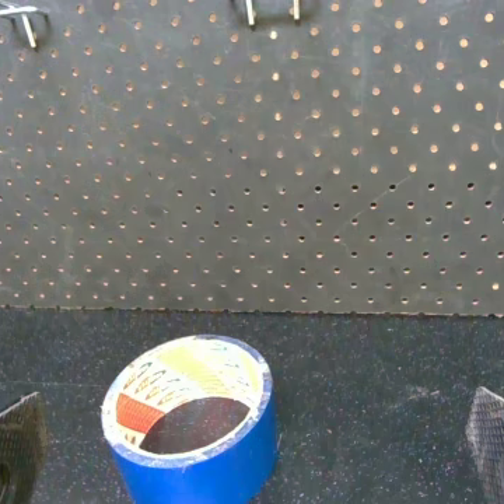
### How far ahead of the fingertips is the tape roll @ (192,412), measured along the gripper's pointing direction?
~13.4 cm.

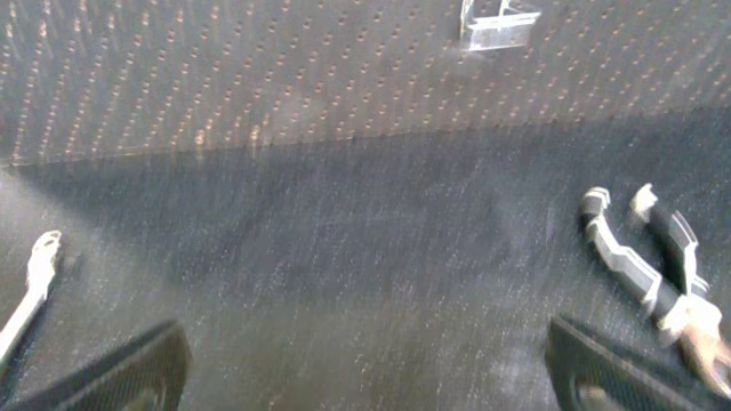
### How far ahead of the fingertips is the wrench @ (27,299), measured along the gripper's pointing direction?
~11.8 cm.

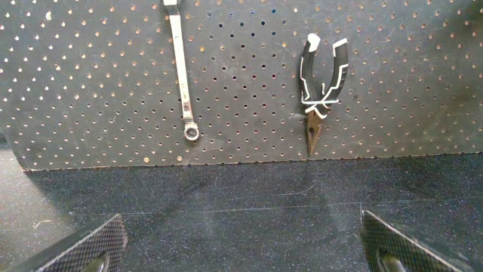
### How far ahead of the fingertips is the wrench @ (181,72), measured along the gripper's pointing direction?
~23.8 cm.

